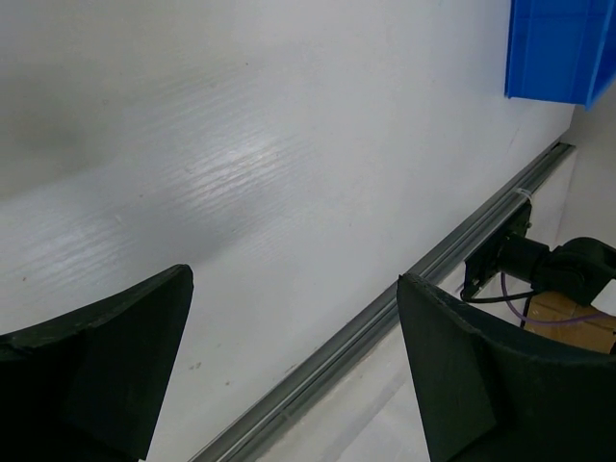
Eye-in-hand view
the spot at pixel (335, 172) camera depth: 11.4in
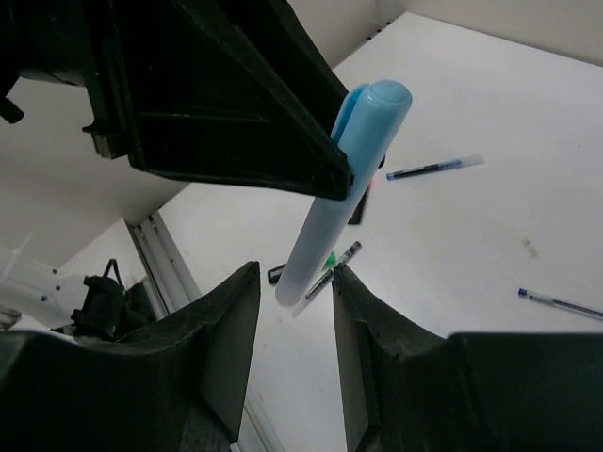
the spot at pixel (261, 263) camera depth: 23.3in
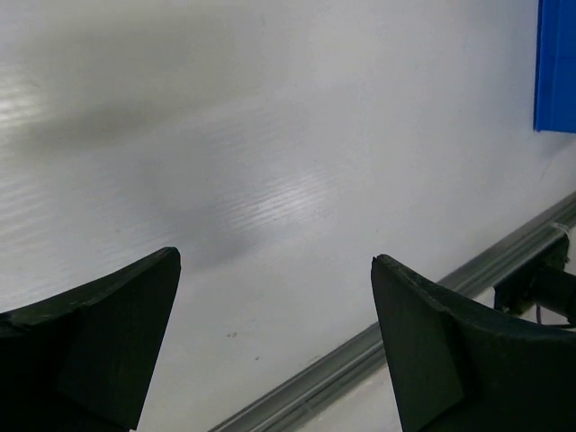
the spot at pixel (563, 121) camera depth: 15.9in
